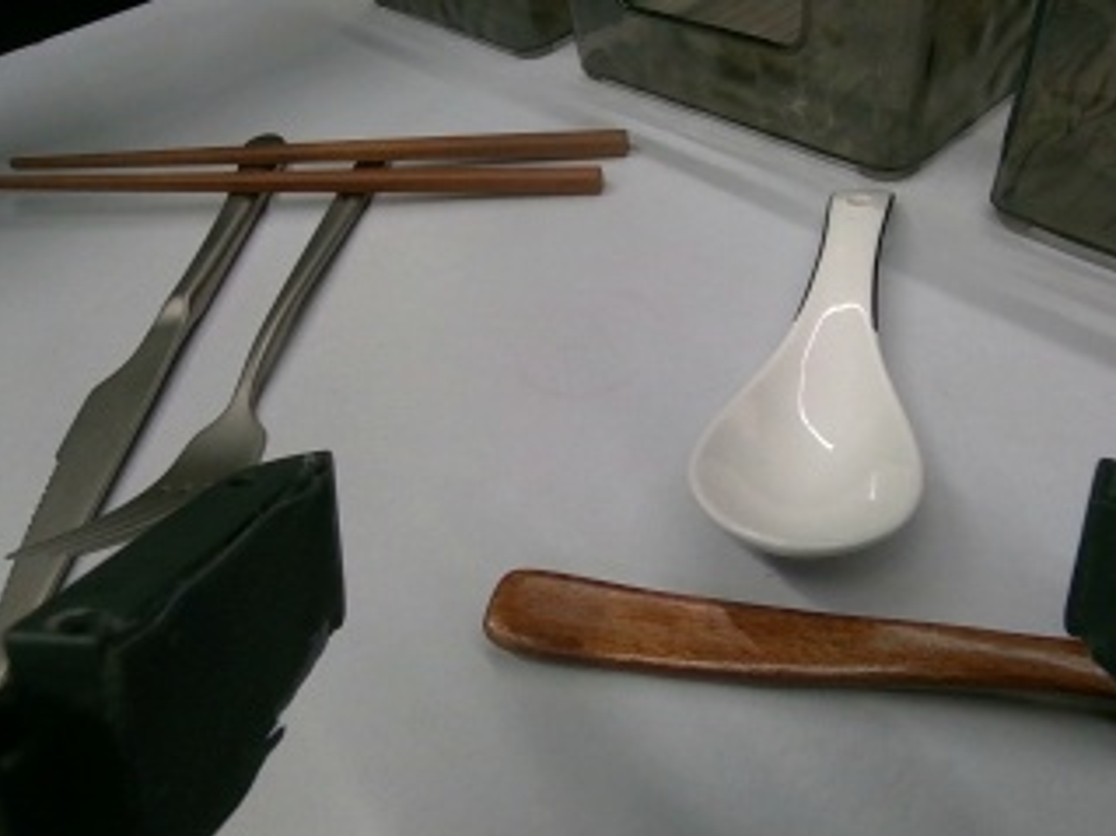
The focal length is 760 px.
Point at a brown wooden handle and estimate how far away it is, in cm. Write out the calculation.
Pixel: (561, 617)
Edge pixels: (802, 679), (810, 613)
Size in the image = √((810 − 802)² + (679 − 613)²) = 66 px
Actual size ≈ 1.1 cm
Depth = focal length × actual size ÷ size in the image = 760 × 1.1 ÷ 66 = 12.7 cm
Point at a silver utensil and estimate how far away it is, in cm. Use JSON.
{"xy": [225, 445], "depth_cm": 19.1}
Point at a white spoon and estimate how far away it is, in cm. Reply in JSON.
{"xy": [802, 473], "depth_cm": 14.5}
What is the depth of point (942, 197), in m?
0.21
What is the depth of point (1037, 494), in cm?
14.7
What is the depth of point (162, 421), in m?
0.20
